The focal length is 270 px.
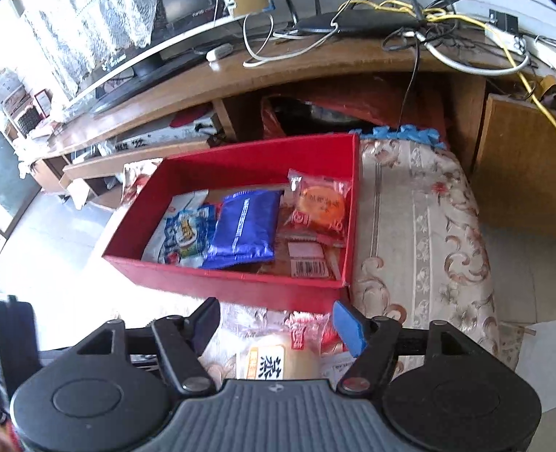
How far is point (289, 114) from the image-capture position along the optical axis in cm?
45.0

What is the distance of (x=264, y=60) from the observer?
34.3cm

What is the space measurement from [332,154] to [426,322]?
212 mm

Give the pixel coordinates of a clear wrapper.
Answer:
(274, 356)

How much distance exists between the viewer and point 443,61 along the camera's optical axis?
0.243 metres

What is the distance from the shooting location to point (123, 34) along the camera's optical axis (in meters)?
0.486

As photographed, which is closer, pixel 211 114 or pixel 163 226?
pixel 163 226

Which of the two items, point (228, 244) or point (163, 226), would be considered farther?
point (163, 226)

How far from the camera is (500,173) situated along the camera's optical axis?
0.287 meters

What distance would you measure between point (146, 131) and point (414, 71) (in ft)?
1.719

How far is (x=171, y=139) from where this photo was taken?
1.609 ft

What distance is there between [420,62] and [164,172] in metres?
0.389

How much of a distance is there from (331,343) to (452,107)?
47.1 centimetres

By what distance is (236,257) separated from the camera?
0.254 metres

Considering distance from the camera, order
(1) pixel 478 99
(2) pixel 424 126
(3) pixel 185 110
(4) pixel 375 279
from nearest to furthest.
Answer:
(4) pixel 375 279 < (1) pixel 478 99 < (2) pixel 424 126 < (3) pixel 185 110

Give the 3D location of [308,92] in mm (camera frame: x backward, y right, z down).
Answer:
(-416, 52, -225)

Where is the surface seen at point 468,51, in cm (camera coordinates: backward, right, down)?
(-25.6, 27.4, -25.7)

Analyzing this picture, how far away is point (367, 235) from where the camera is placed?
0.278 metres
